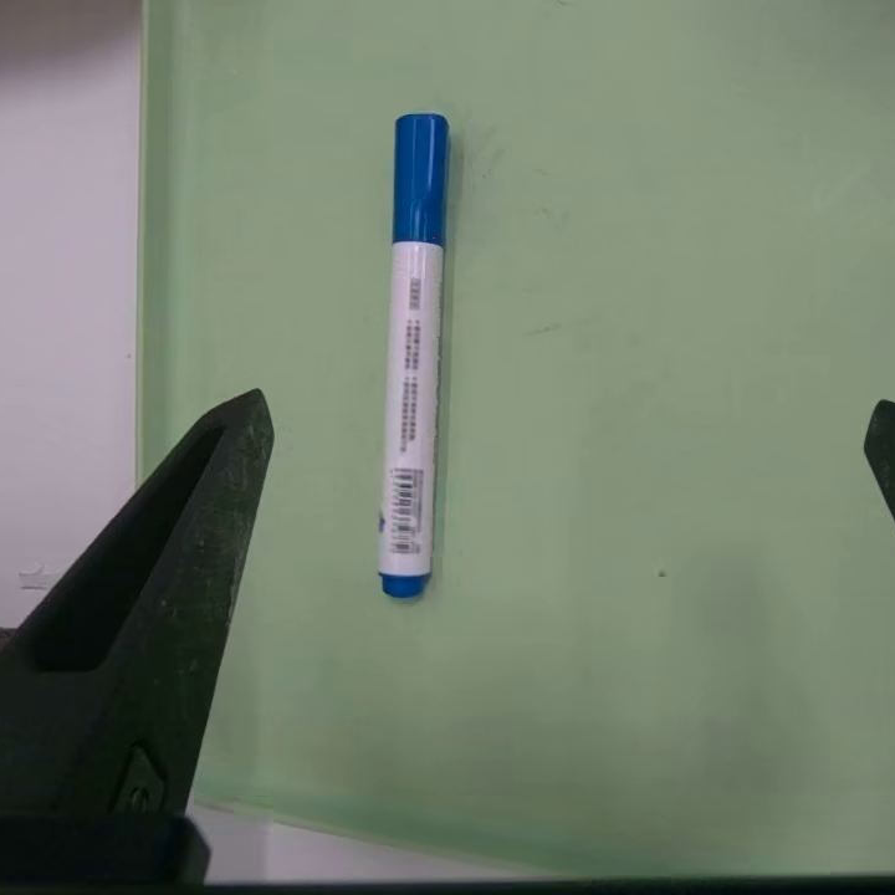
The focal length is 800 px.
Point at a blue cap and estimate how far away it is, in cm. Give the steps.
Location: (420, 128)
Endpoints: (417, 242), (423, 114)
Apparent size = sqrt((423 - 417)^2 + (242 - 114)^2) = 128 px
Real size: about 3.7 cm
Depth = focal length * real size / apparent size = 800 * 3.7 / 128 = 23.1 cm
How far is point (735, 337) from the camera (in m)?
0.221
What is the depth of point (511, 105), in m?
0.242
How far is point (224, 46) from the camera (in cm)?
27.7
